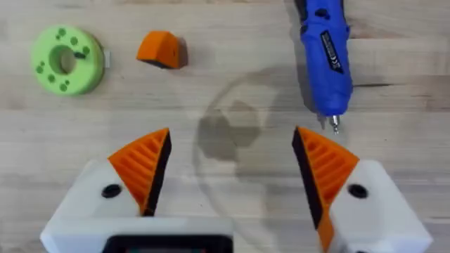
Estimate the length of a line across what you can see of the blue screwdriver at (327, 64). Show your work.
Actual span ~ 4.6 cm
Endpoints: (306, 67), (348, 62)
Apparent span = sqrt((348 - 306)**2 + (67 - 62)**2) = 42 px
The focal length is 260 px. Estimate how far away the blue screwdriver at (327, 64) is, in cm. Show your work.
Distance from the camera = focal length * actual span / apparent span = 260 * 4.6 / 42 = 28.5 cm
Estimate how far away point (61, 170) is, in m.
0.368
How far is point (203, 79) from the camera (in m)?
0.340
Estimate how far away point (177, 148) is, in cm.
35.2
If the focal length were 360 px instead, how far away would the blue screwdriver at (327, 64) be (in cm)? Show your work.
Distance from the camera = focal length * actual span / apparent span = 360 * 4.6 / 42 = 39.4 cm
